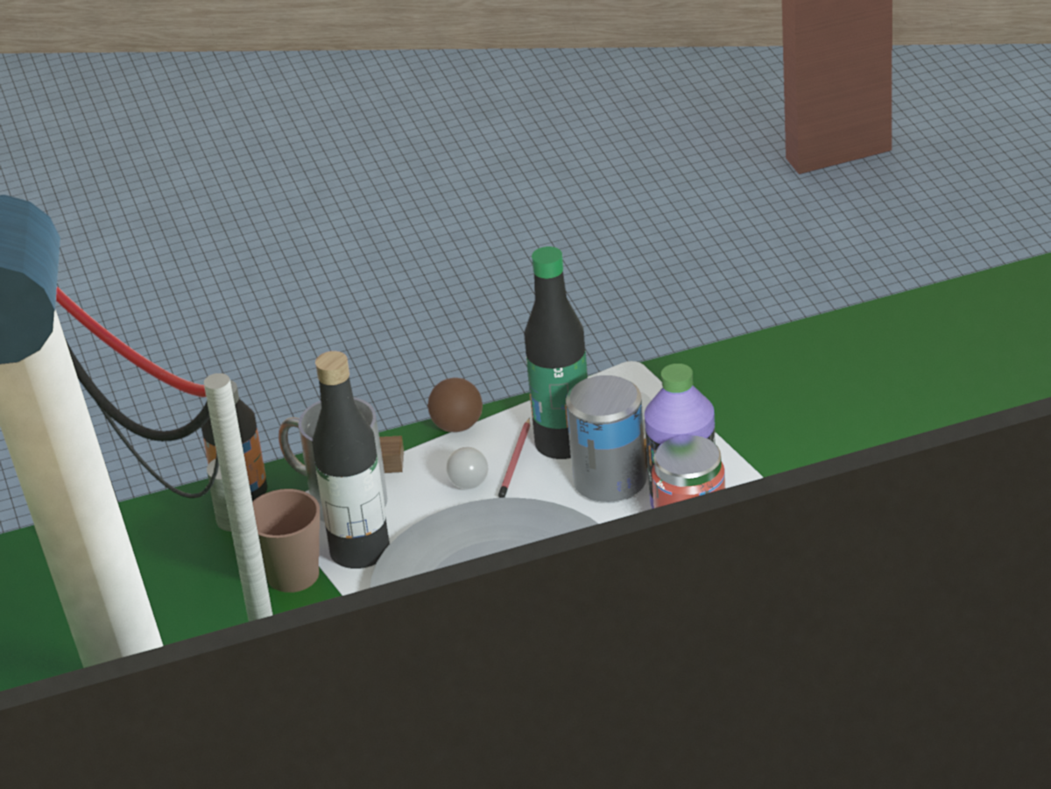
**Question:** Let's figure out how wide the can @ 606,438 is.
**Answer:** Approximately 0.07 metres

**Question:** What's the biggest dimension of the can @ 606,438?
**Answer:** Approximately 0.13 metres

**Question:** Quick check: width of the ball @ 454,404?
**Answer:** Approximately 0.06 metres

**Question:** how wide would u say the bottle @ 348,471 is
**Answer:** Approximately 0.06 metres

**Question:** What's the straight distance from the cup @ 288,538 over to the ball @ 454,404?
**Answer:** Approximately 0.28 metres

